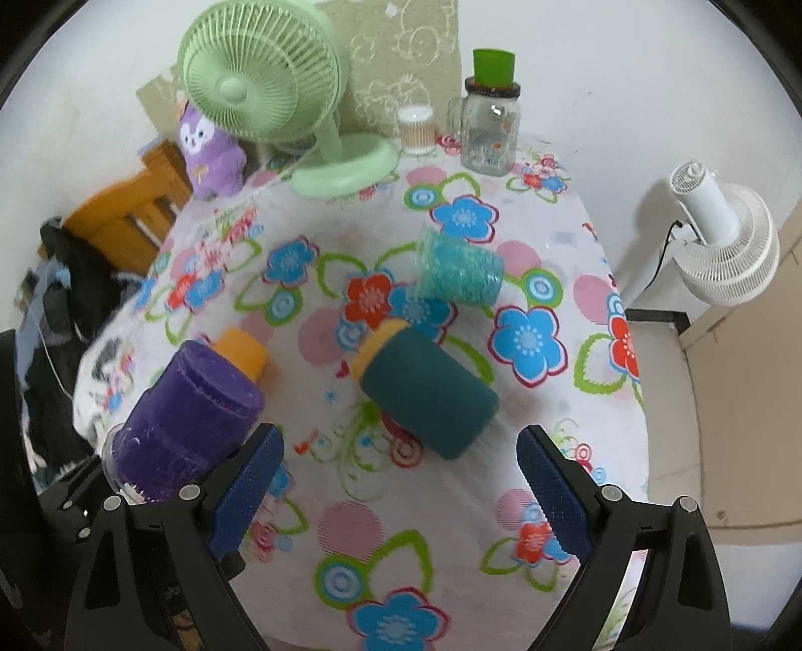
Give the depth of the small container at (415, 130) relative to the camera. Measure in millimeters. It's 385 mm away.
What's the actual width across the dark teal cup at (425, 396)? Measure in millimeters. The dark teal cup at (425, 396): about 66 mm.
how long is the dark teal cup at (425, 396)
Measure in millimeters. Around 110 mm, longest side.
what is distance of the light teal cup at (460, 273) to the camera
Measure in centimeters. Looks like 26 cm.
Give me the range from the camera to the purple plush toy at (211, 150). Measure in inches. It's 15 in away.
